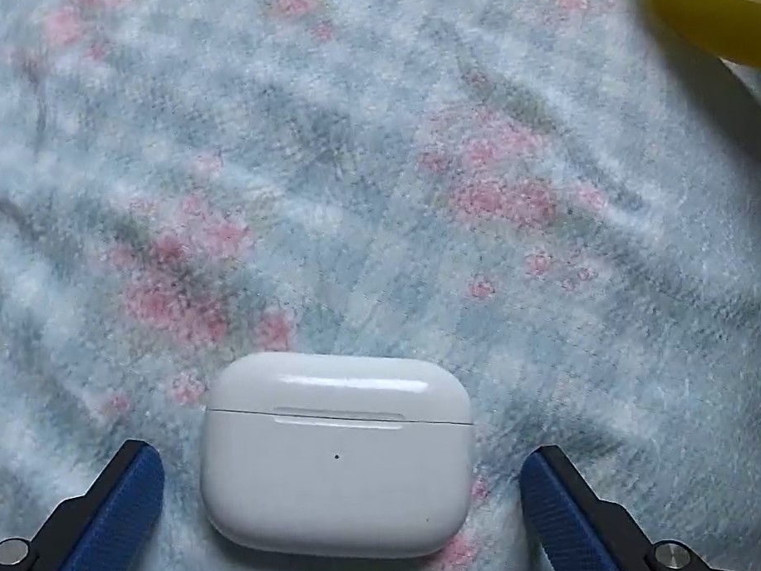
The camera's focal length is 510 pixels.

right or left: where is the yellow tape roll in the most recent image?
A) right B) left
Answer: A
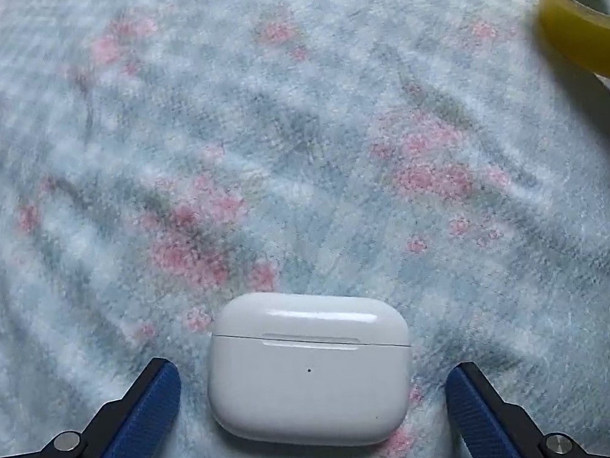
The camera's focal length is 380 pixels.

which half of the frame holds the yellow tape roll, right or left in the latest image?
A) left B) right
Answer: B
